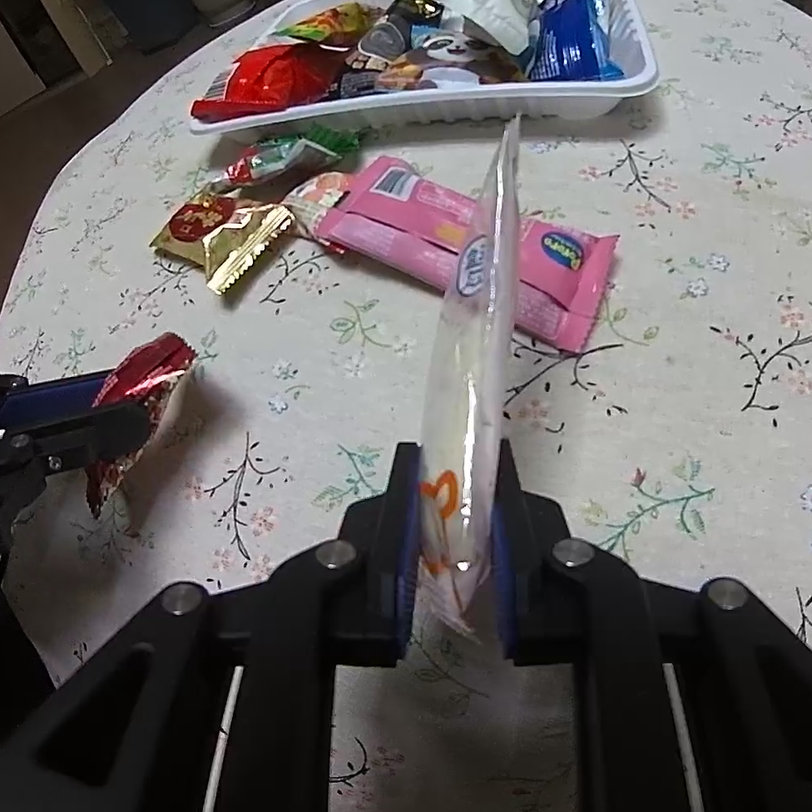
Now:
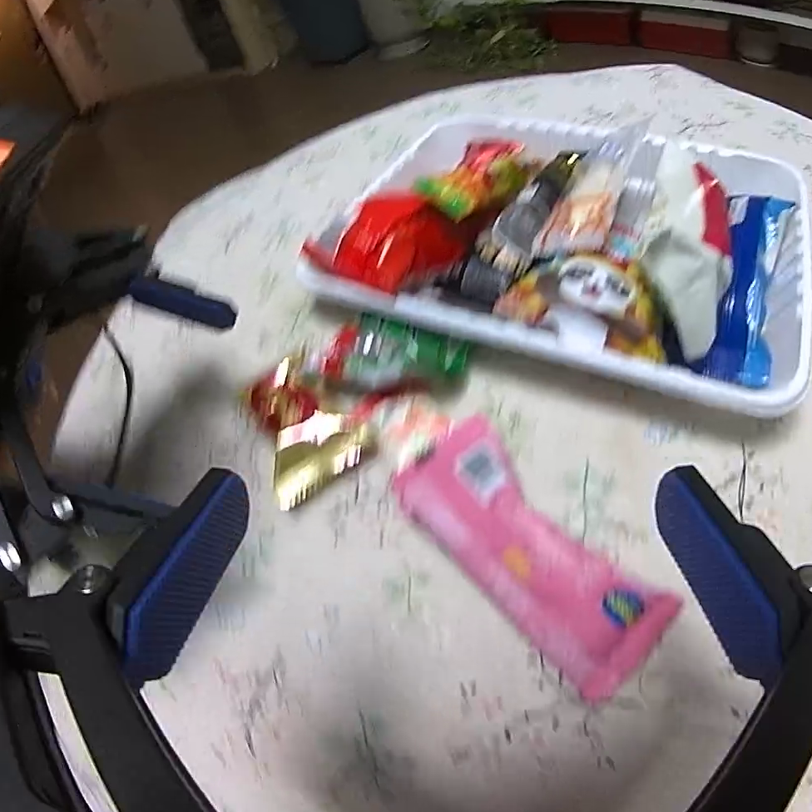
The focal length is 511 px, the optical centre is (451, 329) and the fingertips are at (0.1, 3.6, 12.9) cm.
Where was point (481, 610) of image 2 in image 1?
[434, 306]
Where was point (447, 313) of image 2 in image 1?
[333, 102]
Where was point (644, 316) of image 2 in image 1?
[505, 59]
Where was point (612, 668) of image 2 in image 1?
[580, 313]
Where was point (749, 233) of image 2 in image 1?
[579, 7]
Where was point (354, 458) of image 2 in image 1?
[277, 232]
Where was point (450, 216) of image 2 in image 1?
[319, 44]
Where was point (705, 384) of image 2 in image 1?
[569, 83]
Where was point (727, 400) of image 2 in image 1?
[590, 88]
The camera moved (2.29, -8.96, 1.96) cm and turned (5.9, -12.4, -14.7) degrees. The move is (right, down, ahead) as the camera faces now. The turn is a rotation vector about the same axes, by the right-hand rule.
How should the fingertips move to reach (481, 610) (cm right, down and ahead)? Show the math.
In image 1: (434, 306)
Lens distortion: too large to triangulate
Estimated depth ≈ 17.0 cm
Right of the camera ≈ 1.1 cm
Down from the camera ≈ 10.5 cm
From the fingertips = (right, down, depth) − fingertips = (1.1, 10.5, 17.0) − (0.1, 3.6, 12.9) = (1.0, 6.9, 4.1) cm
Would closing now pinch that exact spot? no
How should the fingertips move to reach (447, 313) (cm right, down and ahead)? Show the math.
In image 1: (333, 102)
Lens distortion: too large to triangulate
Estimated depth ≈ 23.6 cm
Right of the camera = (x − centre x) × depth ÷ focal length = (447 − 451) × 23.6 ÷ 511 = -0.2 cm
Down from the camera = (y − centre y) × depth ÷ focal length = (313 − 329) × 23.6 ÷ 511 = -0.7 cm
From the fingertips = (right, down, depth) − fingertips = (-0.2, -0.7, 23.6) − (0.1, 3.6, 12.9) = (-0.3, -4.3, 10.7) cm
Would closing now pinch that exact spot? no
